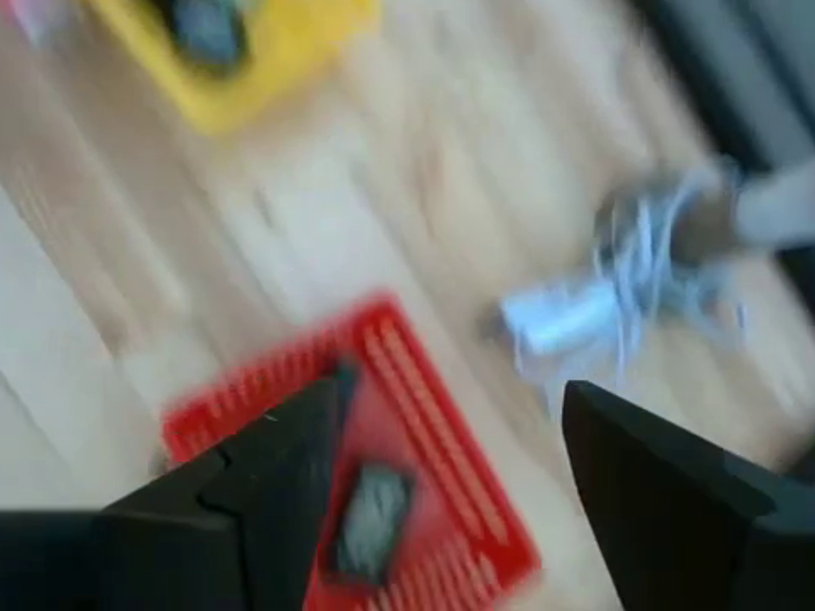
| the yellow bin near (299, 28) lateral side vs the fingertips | Left. |
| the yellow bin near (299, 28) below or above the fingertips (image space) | Above. |
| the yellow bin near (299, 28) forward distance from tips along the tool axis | 25.6 cm. |
